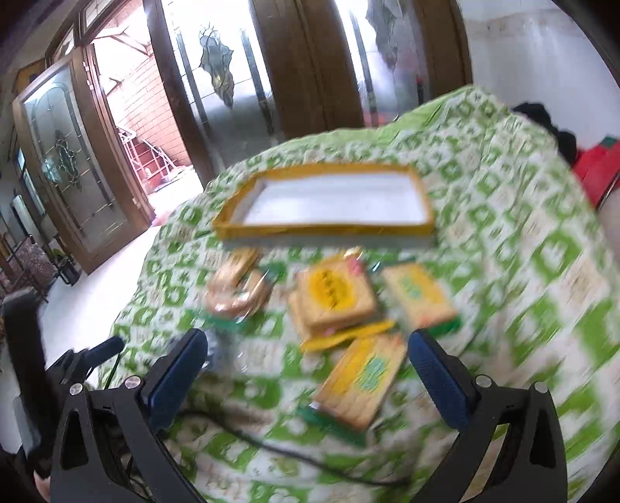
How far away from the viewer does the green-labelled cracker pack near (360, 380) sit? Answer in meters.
0.164 meters

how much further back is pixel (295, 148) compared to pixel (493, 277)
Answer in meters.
0.282 meters

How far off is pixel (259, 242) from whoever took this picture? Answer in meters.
0.308 meters

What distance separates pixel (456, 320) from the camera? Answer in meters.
0.177 meters

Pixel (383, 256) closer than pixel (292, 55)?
yes

